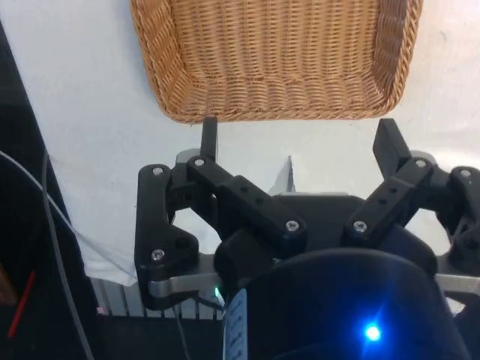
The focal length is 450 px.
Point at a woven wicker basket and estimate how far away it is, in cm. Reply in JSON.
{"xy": [232, 60], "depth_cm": 57.2}
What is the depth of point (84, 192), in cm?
76.7
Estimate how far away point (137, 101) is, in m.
0.63
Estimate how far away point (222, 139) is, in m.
0.68
